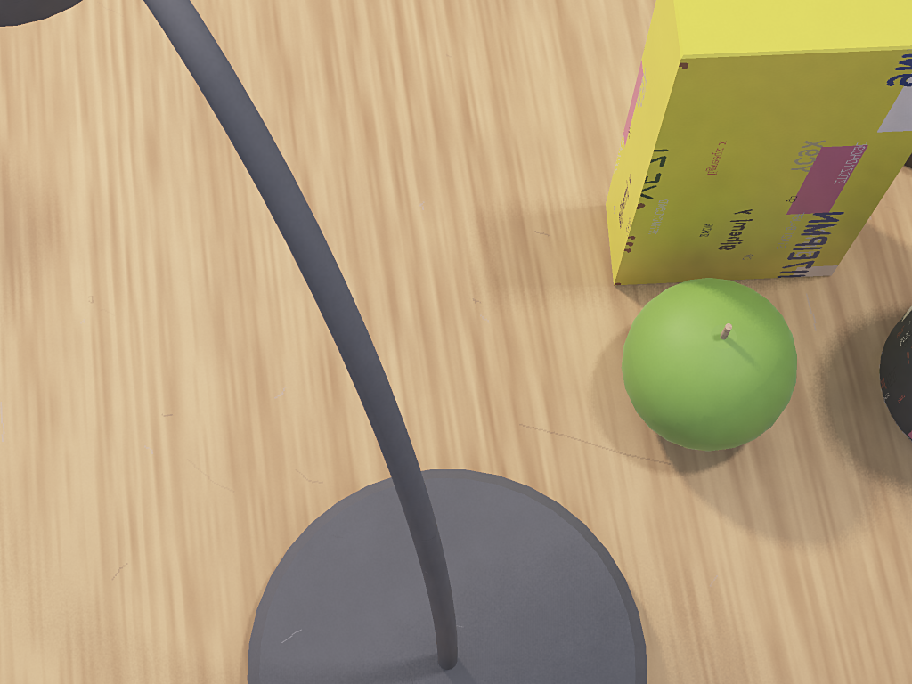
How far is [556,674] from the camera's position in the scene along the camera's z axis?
53.0 centimetres

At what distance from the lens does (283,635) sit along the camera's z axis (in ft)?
1.750

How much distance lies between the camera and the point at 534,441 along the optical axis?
0.579 metres

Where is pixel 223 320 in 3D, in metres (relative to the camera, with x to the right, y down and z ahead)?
(-0.096, -0.009, 0.596)

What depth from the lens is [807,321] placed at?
23.57 inches

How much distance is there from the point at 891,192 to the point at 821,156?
132mm

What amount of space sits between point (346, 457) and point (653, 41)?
20.5 centimetres

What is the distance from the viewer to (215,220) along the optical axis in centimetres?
61.1

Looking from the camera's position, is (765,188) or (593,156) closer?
(765,188)

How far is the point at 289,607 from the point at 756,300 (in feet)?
0.684

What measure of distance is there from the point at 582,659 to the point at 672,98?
20.8 centimetres

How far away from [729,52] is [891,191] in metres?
0.213

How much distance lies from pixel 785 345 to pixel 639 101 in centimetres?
10.7

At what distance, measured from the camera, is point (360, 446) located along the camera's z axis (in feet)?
1.895

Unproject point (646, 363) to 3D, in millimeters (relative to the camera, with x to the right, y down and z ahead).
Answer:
(71, 8, 539)

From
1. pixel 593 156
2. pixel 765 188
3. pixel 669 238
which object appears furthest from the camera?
pixel 593 156

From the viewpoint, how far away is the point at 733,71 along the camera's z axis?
1.459 ft

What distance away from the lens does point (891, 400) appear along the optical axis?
1.888 ft

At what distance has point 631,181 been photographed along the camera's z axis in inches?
21.31

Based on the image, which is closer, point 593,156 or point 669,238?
point 669,238

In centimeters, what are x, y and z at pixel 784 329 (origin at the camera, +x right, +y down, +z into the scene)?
(12.3, -0.5, 54.3)

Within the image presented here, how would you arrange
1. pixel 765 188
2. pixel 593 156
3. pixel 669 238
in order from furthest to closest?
pixel 593 156 > pixel 669 238 > pixel 765 188
